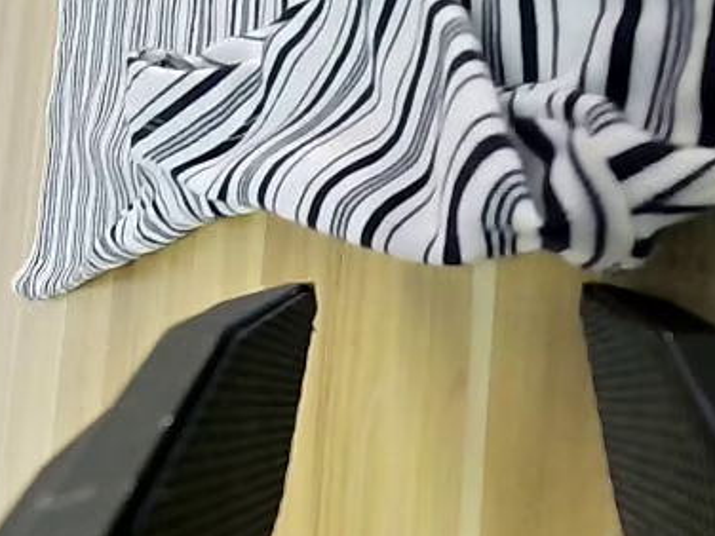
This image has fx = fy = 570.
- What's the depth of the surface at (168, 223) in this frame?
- 0.24 m.
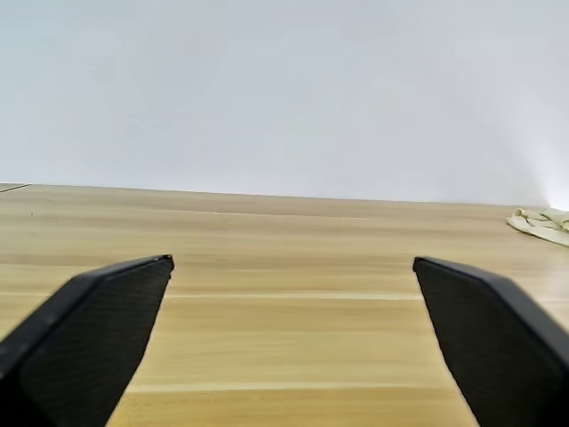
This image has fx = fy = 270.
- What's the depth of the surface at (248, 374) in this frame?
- 0.19 m.
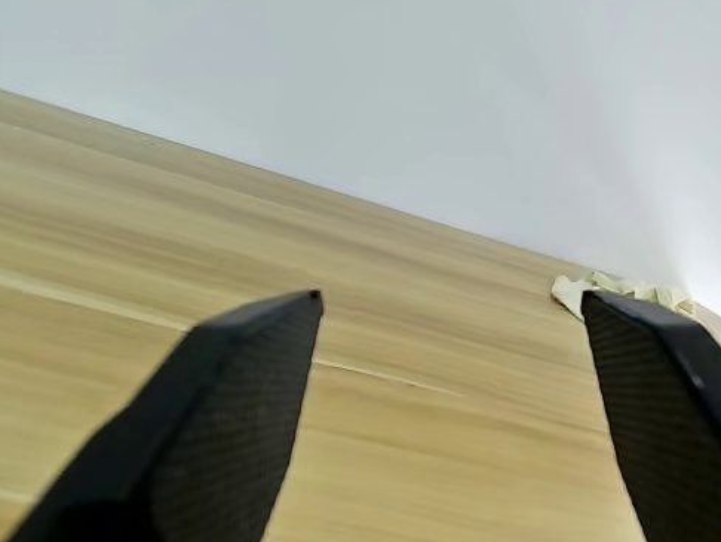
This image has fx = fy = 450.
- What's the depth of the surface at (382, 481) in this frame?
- 0.20 m.
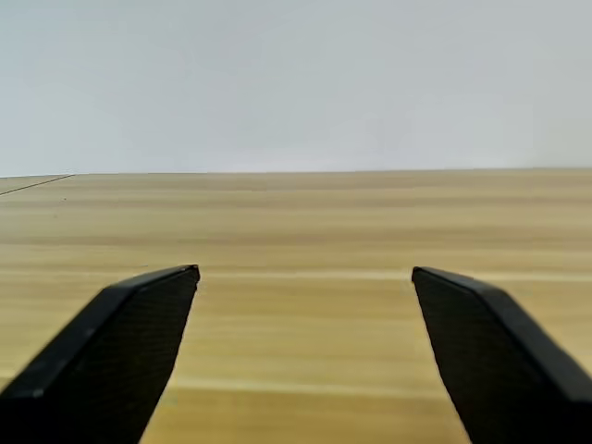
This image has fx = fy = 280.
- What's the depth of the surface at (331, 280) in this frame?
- 0.24 m.
